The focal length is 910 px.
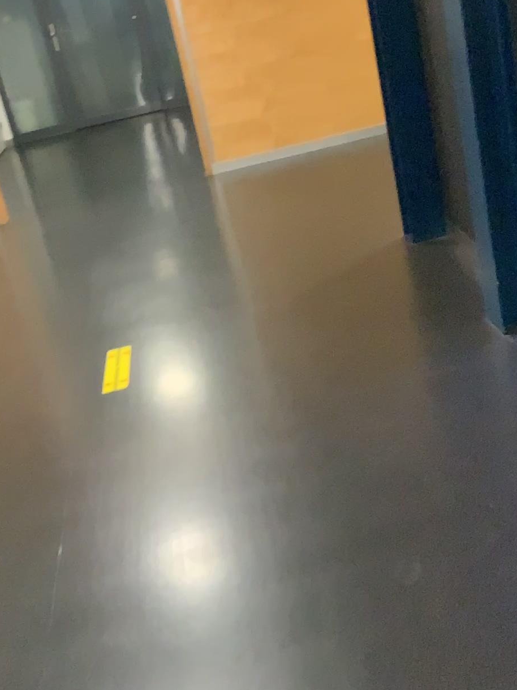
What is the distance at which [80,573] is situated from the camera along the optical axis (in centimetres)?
243

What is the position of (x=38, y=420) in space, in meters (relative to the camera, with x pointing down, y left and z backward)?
(0.27, 0.80, -3.31)

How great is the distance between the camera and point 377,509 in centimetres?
242

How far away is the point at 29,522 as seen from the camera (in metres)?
2.70

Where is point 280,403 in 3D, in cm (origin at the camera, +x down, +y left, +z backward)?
(19, -7, -306)

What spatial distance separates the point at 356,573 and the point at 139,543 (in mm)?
617

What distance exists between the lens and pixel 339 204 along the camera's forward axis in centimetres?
493

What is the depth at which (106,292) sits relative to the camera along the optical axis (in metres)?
4.39

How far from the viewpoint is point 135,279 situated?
4482mm

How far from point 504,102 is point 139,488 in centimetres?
168

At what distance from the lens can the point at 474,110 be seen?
2917 millimetres

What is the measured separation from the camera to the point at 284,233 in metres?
4.60

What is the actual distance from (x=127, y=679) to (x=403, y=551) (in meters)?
0.70

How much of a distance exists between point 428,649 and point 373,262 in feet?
7.57

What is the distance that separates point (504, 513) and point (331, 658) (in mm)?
593

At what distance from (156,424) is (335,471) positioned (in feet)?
2.43

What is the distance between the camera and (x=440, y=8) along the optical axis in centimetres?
300

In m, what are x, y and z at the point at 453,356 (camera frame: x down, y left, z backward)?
(0.04, -0.66, -3.09)
